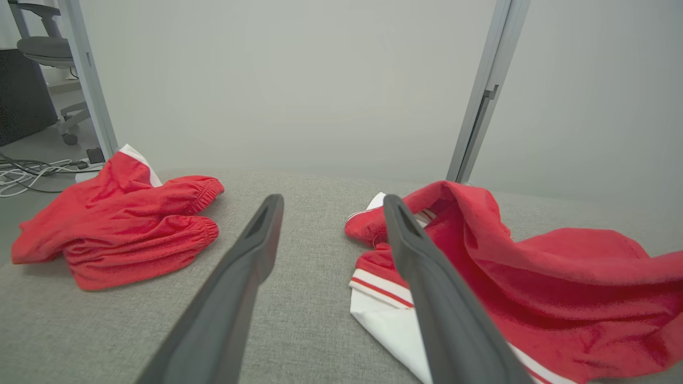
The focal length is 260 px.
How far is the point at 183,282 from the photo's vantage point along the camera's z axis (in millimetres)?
219

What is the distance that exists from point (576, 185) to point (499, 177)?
0.214 meters

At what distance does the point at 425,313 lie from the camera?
6.8 cm

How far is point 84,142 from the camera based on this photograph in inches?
51.48

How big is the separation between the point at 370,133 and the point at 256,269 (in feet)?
2.051

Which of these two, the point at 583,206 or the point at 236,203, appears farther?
the point at 583,206

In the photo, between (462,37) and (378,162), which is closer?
(462,37)

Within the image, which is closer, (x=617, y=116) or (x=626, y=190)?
(x=617, y=116)

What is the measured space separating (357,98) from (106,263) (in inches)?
22.14

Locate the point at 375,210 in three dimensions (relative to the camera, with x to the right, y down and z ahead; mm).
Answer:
(35, 26, 271)

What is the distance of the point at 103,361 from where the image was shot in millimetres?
162

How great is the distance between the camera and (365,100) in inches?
25.00

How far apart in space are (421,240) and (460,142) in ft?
2.179

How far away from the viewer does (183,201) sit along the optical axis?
256 millimetres

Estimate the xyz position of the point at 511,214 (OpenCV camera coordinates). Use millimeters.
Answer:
(232, 39, 352)

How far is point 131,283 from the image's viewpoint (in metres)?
0.216

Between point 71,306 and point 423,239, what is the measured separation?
0.909 ft

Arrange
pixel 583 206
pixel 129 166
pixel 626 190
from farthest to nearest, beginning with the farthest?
pixel 626 190
pixel 583 206
pixel 129 166

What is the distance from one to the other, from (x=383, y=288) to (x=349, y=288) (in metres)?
0.029

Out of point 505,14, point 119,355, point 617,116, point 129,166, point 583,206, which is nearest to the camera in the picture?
point 119,355

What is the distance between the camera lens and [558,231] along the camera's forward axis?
0.297 m

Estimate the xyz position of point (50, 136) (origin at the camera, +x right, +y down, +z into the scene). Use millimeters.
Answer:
(-1607, -278, 1357)

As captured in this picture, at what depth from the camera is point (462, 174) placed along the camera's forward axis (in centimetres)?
71.5
